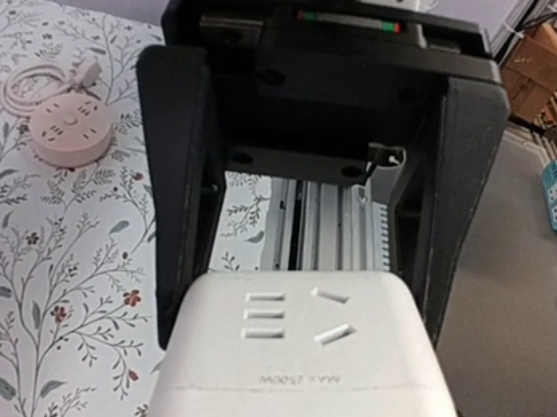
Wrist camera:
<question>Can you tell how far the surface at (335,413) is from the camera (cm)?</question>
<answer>Maybe 6.9 centimetres.</answer>
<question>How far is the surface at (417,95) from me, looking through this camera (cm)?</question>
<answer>Depth: 12.6 centimetres.</answer>
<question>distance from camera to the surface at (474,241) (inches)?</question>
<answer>Approximately 24.3 inches.</answer>
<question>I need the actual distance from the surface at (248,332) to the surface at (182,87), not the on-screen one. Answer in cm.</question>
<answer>I'd say 6.7 centimetres.</answer>
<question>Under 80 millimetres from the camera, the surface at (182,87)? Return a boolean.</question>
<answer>False</answer>
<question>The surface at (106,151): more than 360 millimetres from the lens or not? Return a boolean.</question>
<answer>True</answer>
